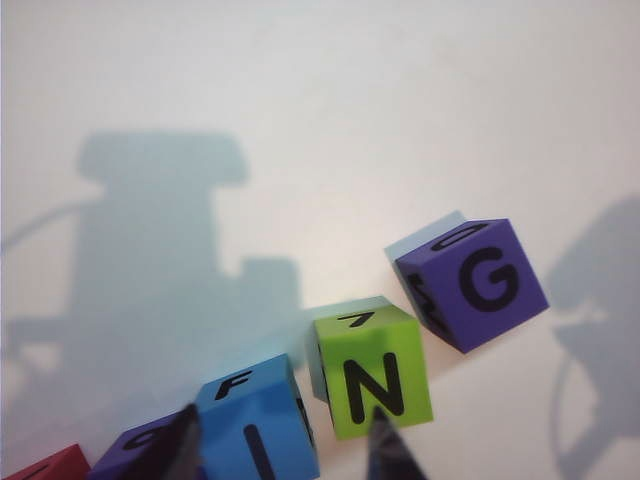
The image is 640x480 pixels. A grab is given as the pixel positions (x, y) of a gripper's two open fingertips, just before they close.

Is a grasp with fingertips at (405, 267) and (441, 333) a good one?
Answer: No

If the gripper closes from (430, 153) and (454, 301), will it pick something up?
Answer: No

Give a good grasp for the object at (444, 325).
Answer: [[422, 210], [501, 347]]

